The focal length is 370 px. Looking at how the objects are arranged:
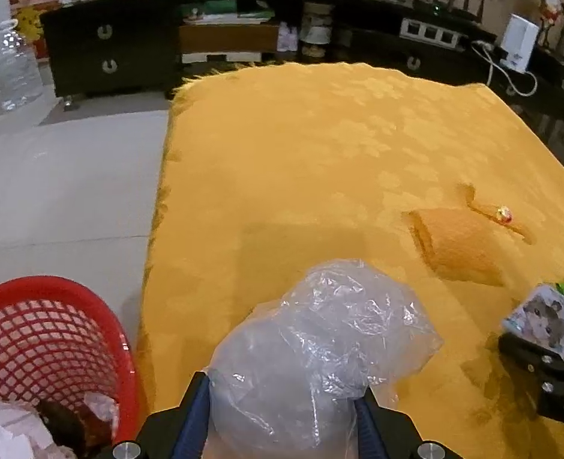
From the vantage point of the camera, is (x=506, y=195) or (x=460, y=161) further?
(x=460, y=161)

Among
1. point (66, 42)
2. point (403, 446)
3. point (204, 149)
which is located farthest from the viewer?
point (66, 42)

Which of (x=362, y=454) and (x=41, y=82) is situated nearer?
(x=362, y=454)

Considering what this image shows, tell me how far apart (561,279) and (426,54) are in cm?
118.9

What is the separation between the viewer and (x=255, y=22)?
121.5cm

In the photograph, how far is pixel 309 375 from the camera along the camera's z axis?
0.095 m

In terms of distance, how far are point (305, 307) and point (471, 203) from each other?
302 mm

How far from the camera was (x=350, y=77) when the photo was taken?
564mm

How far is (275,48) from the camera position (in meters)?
1.288

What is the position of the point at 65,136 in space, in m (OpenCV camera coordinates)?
(-0.757, -0.361, 1.133)

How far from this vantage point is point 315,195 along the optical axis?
1.080ft

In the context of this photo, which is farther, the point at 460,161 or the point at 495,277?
the point at 460,161

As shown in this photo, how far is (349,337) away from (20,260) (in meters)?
0.908

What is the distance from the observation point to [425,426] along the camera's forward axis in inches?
7.39

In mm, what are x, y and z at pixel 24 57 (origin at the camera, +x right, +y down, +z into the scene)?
(-1142, -845, 1267)

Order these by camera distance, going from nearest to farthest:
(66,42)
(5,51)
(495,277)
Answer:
1. (495,277)
2. (66,42)
3. (5,51)

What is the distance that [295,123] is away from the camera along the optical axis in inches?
16.73

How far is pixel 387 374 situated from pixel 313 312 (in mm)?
29

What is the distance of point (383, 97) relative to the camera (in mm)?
520

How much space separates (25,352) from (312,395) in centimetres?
27.7

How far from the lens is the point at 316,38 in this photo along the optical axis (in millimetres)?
1373

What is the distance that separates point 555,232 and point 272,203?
12.82 inches

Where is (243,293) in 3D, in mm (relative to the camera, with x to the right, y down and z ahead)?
(-26, 43, 247)
